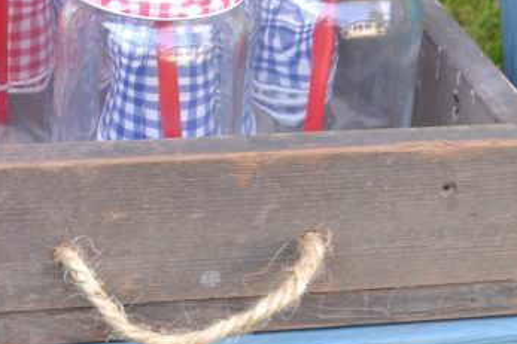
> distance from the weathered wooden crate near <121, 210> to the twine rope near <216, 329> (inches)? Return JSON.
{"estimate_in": 2.4}
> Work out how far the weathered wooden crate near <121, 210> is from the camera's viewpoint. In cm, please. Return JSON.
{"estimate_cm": 102.8}
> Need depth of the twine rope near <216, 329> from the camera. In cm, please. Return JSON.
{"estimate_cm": 103.0}
